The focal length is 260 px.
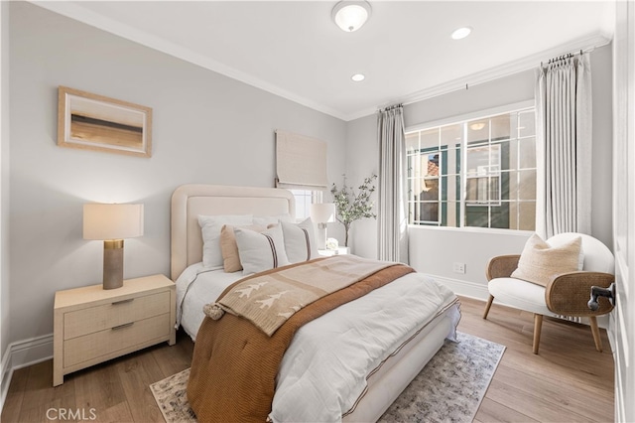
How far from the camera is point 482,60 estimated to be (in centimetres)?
287

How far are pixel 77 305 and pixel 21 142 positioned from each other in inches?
49.7

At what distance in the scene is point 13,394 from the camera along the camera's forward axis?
5.42 ft

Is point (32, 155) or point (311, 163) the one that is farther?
point (311, 163)

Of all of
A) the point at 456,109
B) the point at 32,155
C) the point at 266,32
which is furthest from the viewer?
the point at 456,109

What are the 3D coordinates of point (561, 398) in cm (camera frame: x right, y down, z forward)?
(152, 117, 166)

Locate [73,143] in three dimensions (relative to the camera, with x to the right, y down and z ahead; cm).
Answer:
(-194, -54, 211)

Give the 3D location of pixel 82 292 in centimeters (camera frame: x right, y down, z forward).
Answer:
(-177, 61, 200)

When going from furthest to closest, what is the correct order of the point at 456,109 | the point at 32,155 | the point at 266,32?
the point at 456,109 > the point at 266,32 > the point at 32,155

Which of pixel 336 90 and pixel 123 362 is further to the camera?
pixel 336 90

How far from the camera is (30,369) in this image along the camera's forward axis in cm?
190

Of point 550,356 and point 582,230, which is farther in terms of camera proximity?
point 582,230

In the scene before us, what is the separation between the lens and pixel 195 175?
2.80 m

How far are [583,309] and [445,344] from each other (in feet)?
3.41

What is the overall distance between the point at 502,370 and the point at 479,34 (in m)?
2.84

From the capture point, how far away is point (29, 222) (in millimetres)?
1952

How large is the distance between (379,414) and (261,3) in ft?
9.48

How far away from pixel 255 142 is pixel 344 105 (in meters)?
1.69

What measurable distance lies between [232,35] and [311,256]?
7.25 ft

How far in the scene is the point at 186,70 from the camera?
107 inches

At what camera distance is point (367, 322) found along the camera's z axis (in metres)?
1.44

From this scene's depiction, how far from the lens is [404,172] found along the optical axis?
3.91 metres

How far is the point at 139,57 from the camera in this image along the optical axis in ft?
8.00
